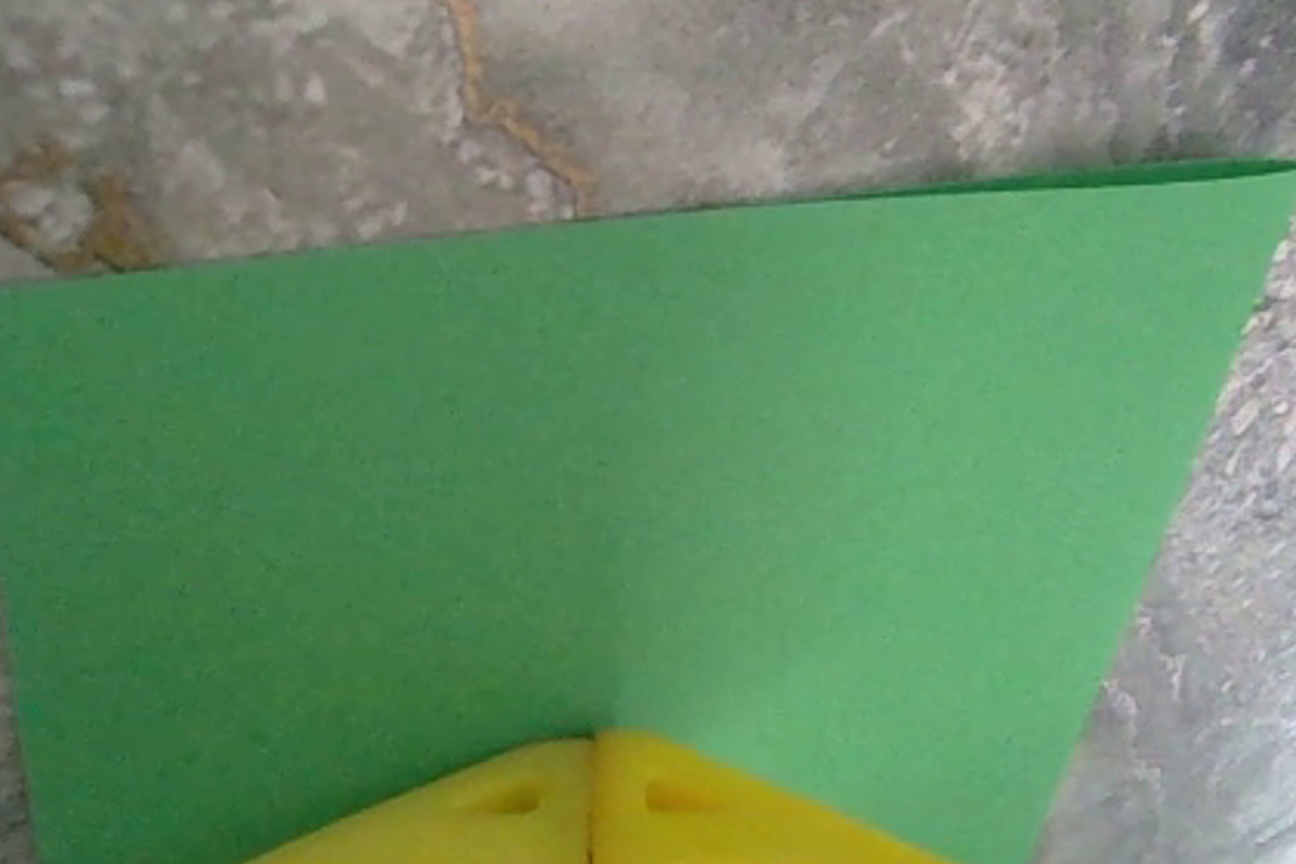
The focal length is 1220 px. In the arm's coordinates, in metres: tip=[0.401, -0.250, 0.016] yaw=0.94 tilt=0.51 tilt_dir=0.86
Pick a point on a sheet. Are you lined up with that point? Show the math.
Sheet: pixel (612, 442)
Where the gripper would land: (576, 798)
Offset right in the picture ~ 0.002 m
Offset up in the picture ~ 0.033 m
Picture right, in the arm's axes = (cos(yaw), sin(yaw)) = (cos(0.94), sin(0.94)) = (0.590, 0.808)
Picture up, in the arm's axes = (-sin(yaw), cos(yaw)) = (-0.808, 0.590)
Move = offset right * picture right + offset up * picture up = 0.002 * (0.590, 0.808) + 0.033 * (-0.808, 0.590) = (-0.025, 0.021) m
Target = tip + move = (0.401, -0.250) + (-0.025, 0.021) = (0.376, -0.229) m
Length of the move = sqrt((-0.025)**2 + 0.021**2) = 0.033 m
Lined up (within 0.02 m)? 0.033 >= 0.02, so no
